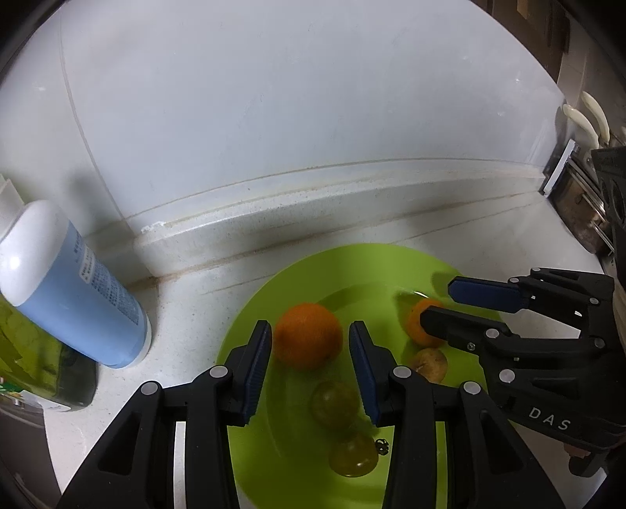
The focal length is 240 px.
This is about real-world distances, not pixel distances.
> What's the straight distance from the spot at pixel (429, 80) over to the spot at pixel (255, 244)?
around 20.9cm
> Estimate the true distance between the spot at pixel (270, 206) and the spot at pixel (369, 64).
around 13.3cm
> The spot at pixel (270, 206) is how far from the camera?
around 18.0cm
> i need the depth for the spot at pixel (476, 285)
around 12.6cm
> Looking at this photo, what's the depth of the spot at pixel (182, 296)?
around 18.0cm
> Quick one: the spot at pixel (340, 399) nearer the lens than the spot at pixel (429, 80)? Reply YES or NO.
YES
